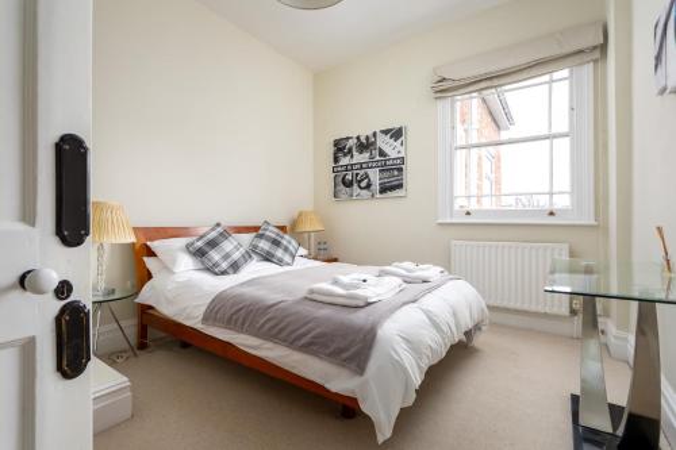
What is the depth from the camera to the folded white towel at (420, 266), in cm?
251.4
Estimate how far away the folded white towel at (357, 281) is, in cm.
197.7
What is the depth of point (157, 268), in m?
2.595
